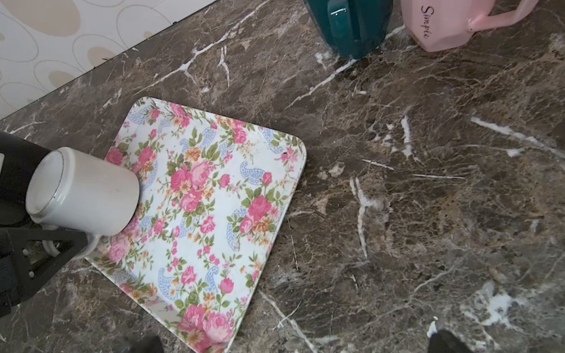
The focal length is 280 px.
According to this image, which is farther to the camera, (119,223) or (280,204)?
(119,223)

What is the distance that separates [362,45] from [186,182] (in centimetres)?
24.4

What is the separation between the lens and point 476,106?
237 millimetres

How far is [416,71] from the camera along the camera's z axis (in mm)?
272

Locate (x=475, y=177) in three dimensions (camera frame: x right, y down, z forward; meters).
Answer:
(0.158, 0.001, 0.219)

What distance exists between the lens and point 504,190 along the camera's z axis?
0.207 m

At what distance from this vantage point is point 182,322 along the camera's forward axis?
281mm

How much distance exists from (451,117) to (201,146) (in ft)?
0.906

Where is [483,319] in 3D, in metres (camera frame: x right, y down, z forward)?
(0.143, 0.096, 0.187)

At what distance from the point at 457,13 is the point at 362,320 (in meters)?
0.240

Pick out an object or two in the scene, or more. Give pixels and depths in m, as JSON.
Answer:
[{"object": "white mug", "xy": [90, 192], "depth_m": 0.316}, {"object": "floral tray", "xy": [210, 218], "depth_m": 0.313}]

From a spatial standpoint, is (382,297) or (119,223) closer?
(382,297)

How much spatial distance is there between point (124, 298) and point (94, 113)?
12.15 inches

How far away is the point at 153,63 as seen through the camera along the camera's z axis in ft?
1.532

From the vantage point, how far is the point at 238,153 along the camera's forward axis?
0.327m

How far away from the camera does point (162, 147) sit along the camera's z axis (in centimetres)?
38.7

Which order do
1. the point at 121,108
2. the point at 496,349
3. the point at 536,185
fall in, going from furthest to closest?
the point at 121,108, the point at 536,185, the point at 496,349

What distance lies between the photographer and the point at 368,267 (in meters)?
0.231
